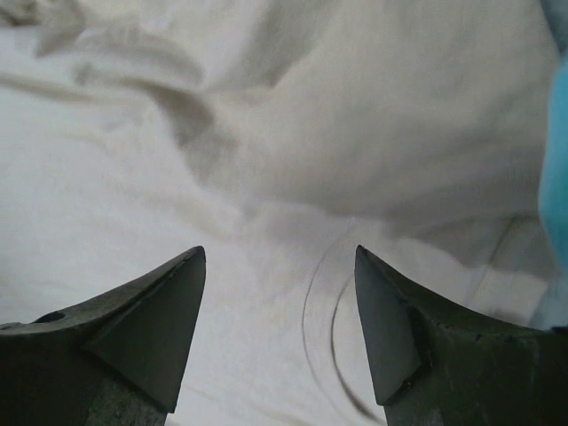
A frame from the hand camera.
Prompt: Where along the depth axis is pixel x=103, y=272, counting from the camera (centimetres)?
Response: 27.5

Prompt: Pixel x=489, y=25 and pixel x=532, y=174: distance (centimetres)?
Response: 5.5

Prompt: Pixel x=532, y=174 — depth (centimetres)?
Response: 12.7

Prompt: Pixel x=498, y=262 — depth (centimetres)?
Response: 14.6

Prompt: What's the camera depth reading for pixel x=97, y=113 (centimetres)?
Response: 20.3

